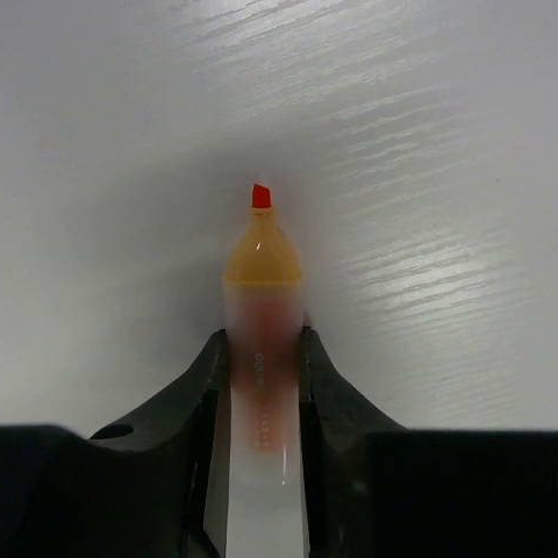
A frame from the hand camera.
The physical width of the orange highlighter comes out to 22 mm.
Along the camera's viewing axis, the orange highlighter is 128 mm out.
